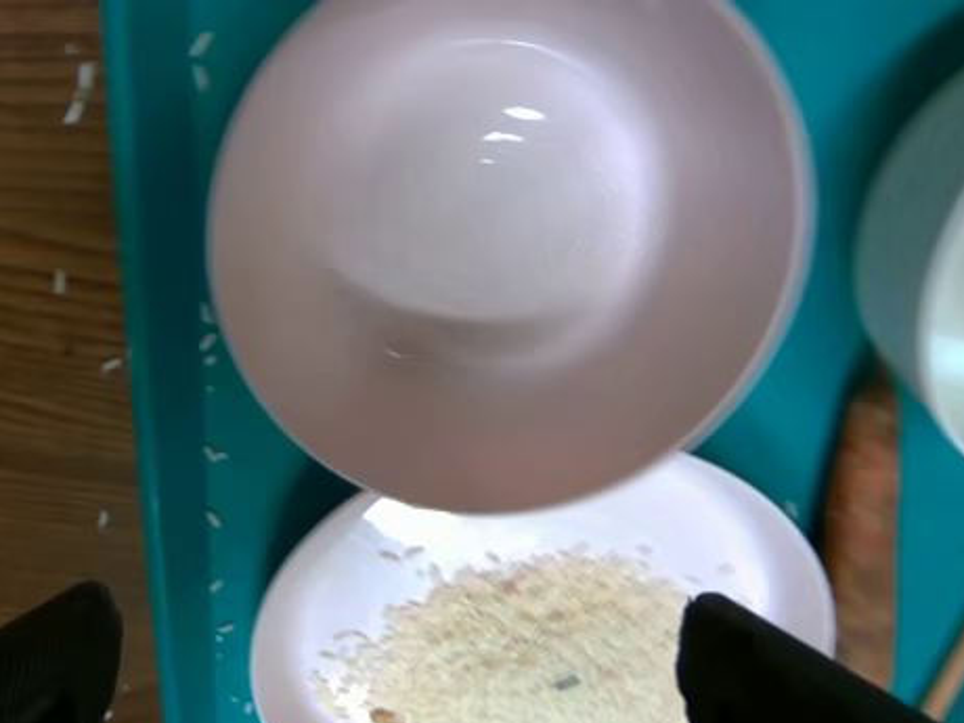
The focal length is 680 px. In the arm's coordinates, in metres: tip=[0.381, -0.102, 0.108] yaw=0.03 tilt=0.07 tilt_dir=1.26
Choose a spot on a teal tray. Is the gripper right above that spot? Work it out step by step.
Teal tray: at (868, 53)
Where the gripper would land: (392, 362)
Gap right in the image: about 0.117 m
Gap up in the image: about 0.080 m
Image right, in the arm's axes = (cos(yaw), sin(yaw)) = (cos(0.03), sin(0.03)) = (1.000, 0.030)
Image up, in the arm's axes = (-sin(yaw), cos(yaw)) = (-0.030, 1.000)
Move = gap right * image right + gap up * image up = 0.117 * (1.000, 0.030) + 0.080 * (-0.030, 1.000) = (0.115, 0.084) m
New position = tip + move = (0.381, -0.102) + (0.115, 0.084) = (0.496, -0.018) m
Distance to move = sqrt(0.115^2 + 0.084^2) = 0.142 m
Lined up (within 0.02 m)? 0.142 >= 0.02, so no
